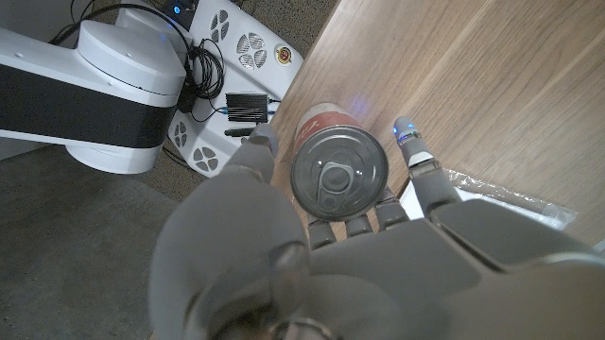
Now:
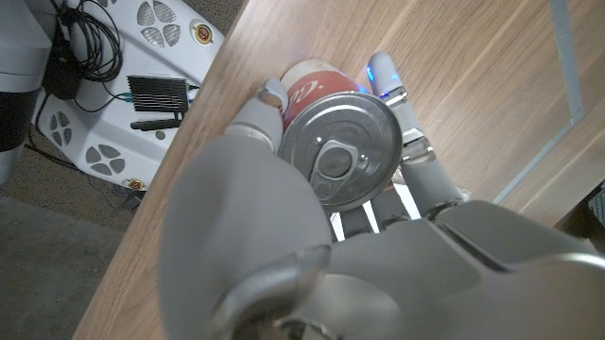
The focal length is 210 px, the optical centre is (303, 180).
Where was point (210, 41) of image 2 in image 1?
[289, 60]
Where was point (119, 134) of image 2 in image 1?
[216, 139]
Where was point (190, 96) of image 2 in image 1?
[270, 109]
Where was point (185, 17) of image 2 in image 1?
[271, 43]
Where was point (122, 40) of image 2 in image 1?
[225, 66]
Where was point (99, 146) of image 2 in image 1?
[202, 148]
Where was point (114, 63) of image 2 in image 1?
[218, 84]
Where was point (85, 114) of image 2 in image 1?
[196, 124]
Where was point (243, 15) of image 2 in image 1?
[320, 40]
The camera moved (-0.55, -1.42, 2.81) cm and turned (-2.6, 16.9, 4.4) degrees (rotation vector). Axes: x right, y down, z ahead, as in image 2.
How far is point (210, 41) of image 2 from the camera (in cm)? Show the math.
Same point in image 1: (289, 60)
Lens distortion: small, but non-square pixels can throw off triangulation
Depth by eye ≈ 55.9 cm
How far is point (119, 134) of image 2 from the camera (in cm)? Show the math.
Same point in image 1: (216, 139)
Lens distortion: small
Without the rotation = (216, 139) rotated by (2.6, -16.9, -4.4) degrees = (125, 131)
Parallax in x = 125 - 119 = 6 px, too small to triangulate
Depth by eye ≈ 62.1 cm
